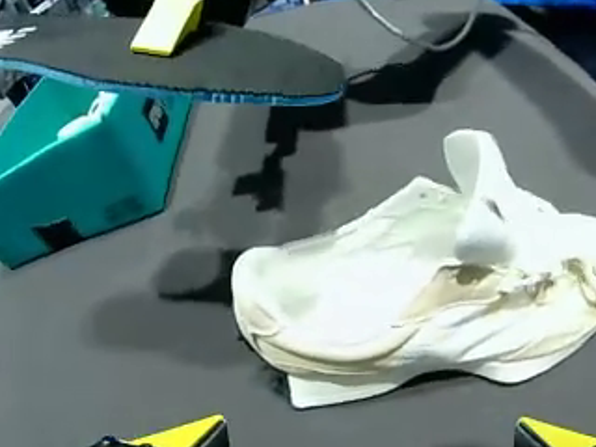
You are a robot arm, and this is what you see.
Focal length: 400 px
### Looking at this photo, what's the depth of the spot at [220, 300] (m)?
Along the camera's viewing axis, the spot at [220, 300] is 0.343 meters out.

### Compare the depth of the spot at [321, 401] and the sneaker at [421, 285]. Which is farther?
Between the sneaker at [421, 285] and the spot at [321, 401], the one that lies farther from the camera is the spot at [321, 401].

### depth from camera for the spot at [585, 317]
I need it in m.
The distance from the camera to the spot at [585, 317] is 0.202 meters.

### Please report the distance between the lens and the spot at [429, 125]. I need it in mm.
Along the camera's viewing axis, the spot at [429, 125] is 433 millimeters out.

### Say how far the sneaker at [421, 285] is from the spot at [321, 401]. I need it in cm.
Going straight from the sneaker at [421, 285] to the spot at [321, 401] covers 12.0 centimeters.

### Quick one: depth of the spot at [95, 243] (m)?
The spot at [95, 243] appears at a camera distance of 0.451 meters.

